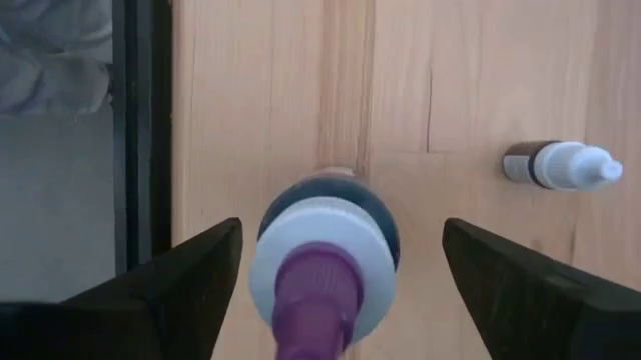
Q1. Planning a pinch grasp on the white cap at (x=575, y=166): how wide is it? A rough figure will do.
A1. I'd put it at 17 mm.

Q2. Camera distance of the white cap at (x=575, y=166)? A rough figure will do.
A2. About 110 mm.

